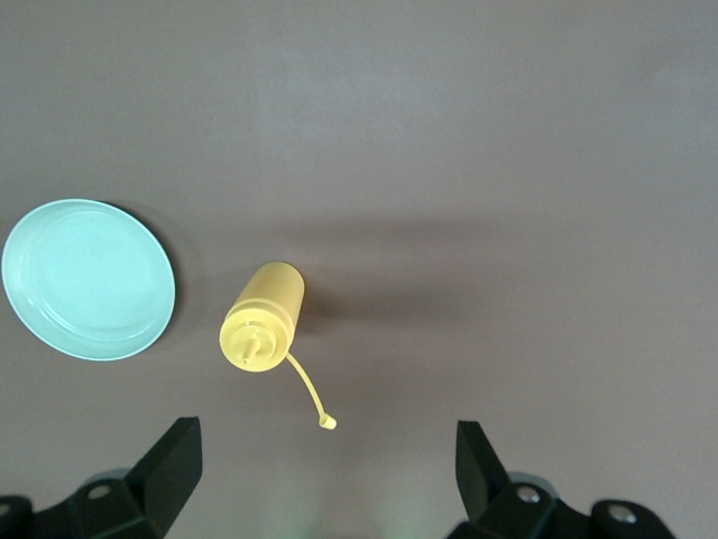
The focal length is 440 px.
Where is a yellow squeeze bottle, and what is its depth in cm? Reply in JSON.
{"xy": [260, 322], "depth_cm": 37.8}
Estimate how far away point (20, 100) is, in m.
0.477
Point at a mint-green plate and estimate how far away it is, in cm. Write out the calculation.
Pixel: (88, 280)
Endpoints: (8, 239), (169, 319)
Size in pixels = √((169 - 8)² + (319 - 239)²) = 180 px
True size ≈ 19.9 cm
Depth = focal length × true size / size in pixels = 440 × 19.9 / 180 = 48.6 cm
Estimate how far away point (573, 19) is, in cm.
46.7
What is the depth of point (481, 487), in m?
0.117
